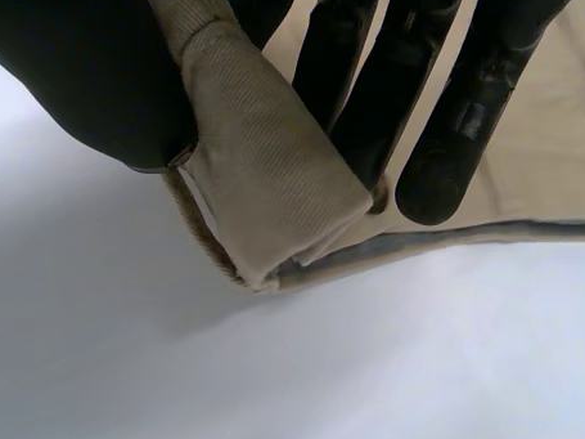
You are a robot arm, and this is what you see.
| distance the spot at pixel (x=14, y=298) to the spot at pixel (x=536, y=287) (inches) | 9.8 |
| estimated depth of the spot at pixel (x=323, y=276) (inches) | 8.3 |
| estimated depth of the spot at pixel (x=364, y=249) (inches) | 8.8 |
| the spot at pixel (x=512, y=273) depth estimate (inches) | 10.6 |
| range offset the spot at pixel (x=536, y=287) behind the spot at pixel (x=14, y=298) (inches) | 4.6 |
